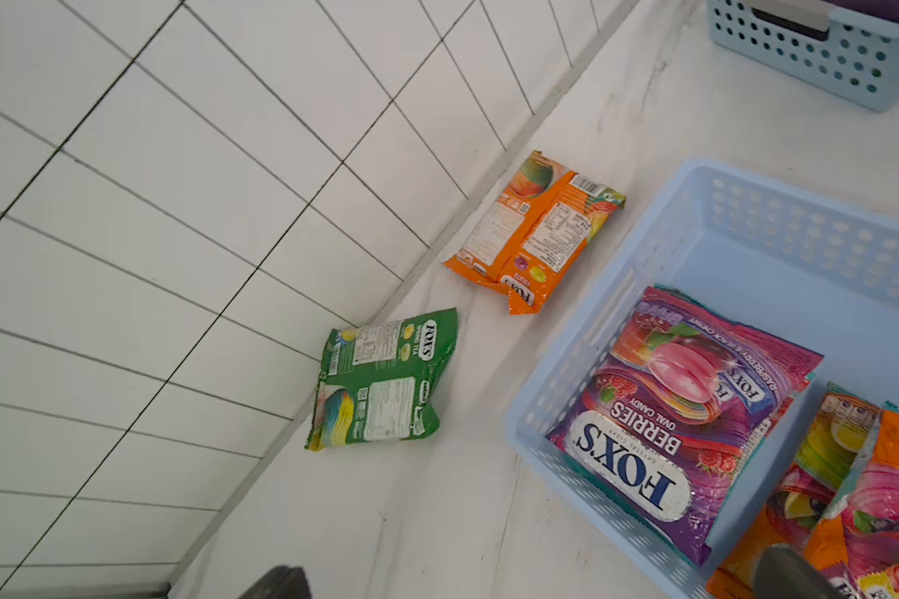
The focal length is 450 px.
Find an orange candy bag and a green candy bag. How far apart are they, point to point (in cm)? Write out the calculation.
Orange candy bag: at (552, 208), depth ~ 45.5 cm
Green candy bag: at (382, 367), depth ~ 47.5 cm
Difference across the image ~ 23.3 cm
Depth difference = 47.5 - 45.5 = 2.0 cm
Distance = sqrt(difference across the image**2 + depth difference**2) = sqrt(23.3**2 + 2.0**2) = 23.4 cm
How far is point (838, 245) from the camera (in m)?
0.318
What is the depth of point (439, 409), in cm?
45.4
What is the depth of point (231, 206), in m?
0.399
